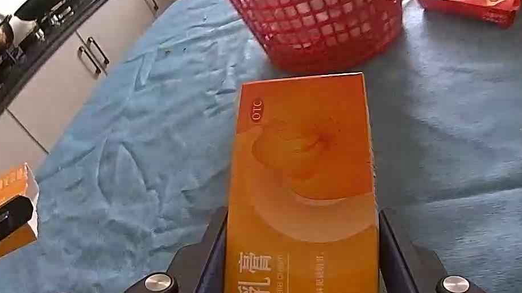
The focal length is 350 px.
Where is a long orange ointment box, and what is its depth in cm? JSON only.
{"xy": [305, 216], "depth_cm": 10.1}
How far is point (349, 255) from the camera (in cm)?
9.4
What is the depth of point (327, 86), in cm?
12.2
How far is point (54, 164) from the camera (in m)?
0.391
